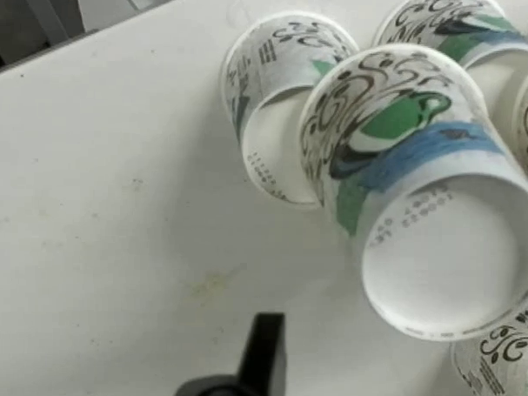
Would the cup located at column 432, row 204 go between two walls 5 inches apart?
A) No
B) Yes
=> B)
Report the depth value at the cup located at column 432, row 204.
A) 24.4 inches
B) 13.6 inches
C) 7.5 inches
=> C)
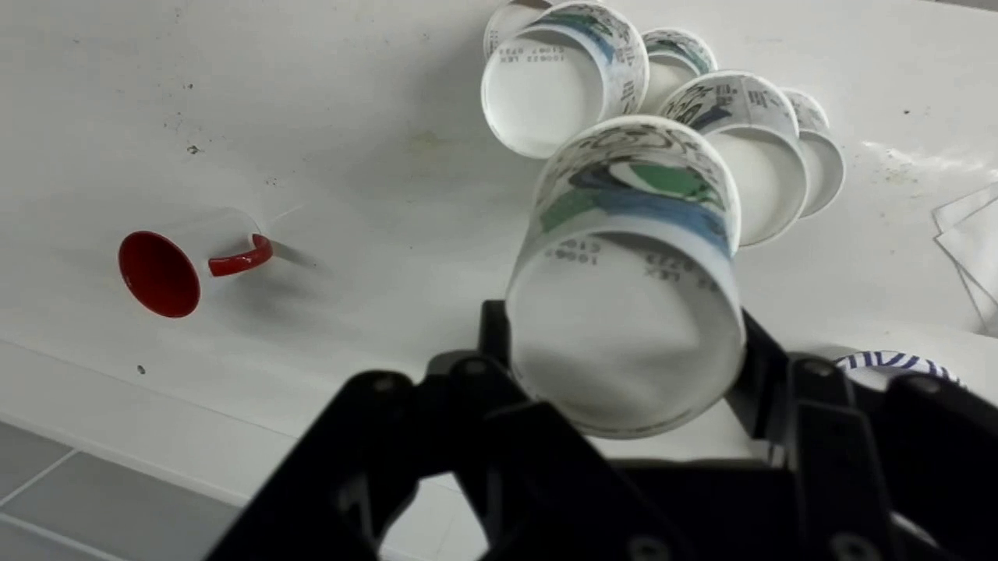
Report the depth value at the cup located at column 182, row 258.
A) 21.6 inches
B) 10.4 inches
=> A)
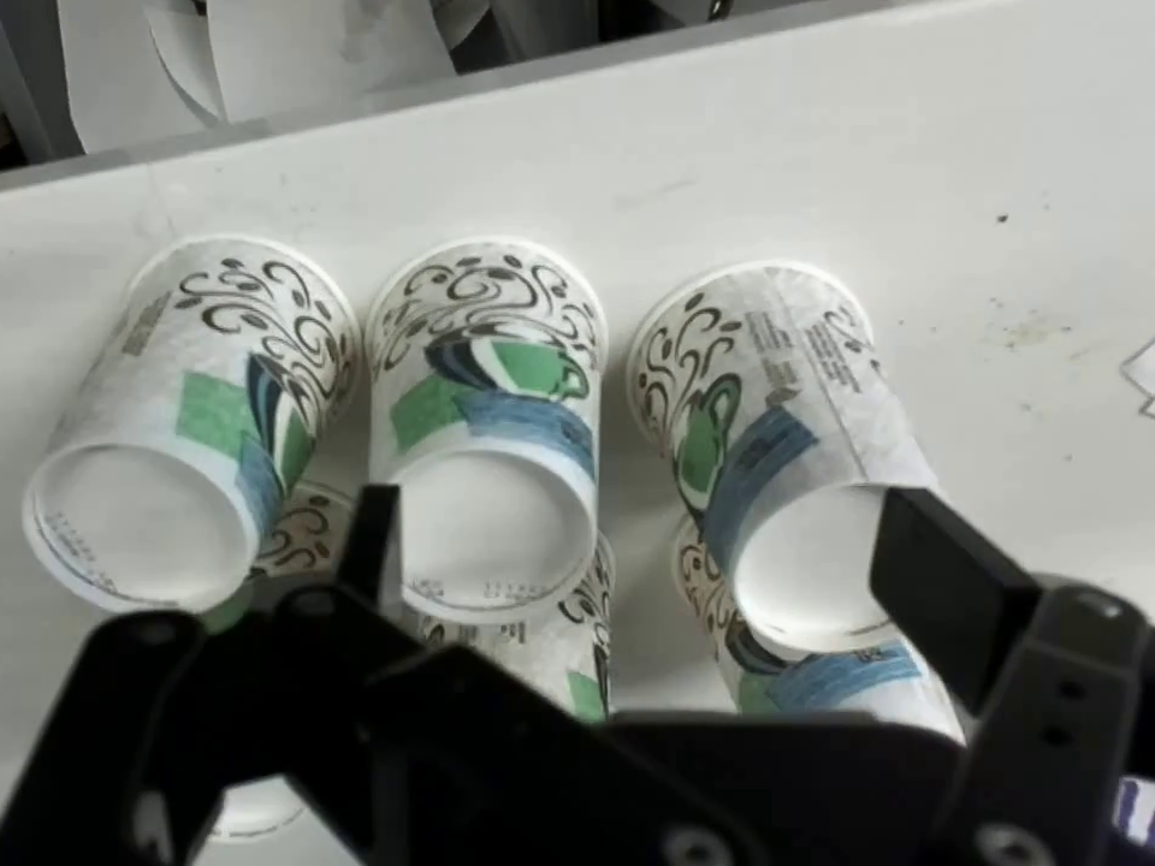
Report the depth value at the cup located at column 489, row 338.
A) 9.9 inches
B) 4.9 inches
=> A)
